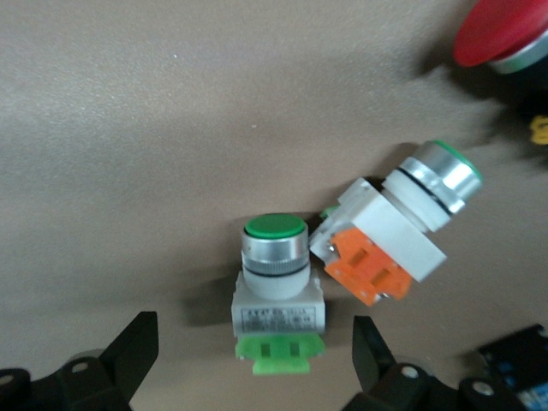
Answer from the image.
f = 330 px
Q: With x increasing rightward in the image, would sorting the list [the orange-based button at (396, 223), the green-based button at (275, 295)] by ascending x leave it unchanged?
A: no
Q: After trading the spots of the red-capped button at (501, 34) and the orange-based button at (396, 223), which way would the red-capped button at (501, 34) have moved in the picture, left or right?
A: left
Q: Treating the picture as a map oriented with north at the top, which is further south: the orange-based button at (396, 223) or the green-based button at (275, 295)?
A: the green-based button
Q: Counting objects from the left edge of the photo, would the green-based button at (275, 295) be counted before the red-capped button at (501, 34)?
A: yes
